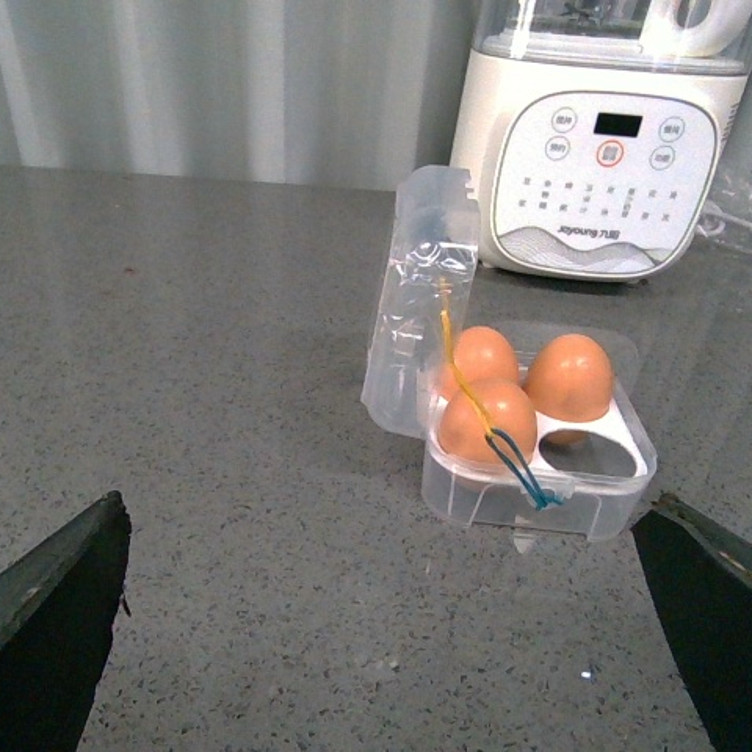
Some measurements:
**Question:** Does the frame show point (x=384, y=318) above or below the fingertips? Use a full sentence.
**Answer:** Point (x=384, y=318) appears above the fingertips in the frame.

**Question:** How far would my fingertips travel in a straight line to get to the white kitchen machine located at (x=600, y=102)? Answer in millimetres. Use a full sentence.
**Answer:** The white kitchen machine located at (x=600, y=102) sits 447 mm from the gripper's fingertips.

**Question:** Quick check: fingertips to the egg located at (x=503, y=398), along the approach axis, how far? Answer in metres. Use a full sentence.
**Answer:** Along the tool axis, the egg located at (x=503, y=398) sits beyond the tool tip by 0.157 m.

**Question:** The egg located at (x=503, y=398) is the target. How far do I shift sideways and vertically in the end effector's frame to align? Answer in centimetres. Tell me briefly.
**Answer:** Go 6.9 cm right and 7.3 cm down.

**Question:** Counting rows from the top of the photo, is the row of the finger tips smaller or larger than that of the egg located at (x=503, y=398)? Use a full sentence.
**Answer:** The row number is larger for the finger tips.

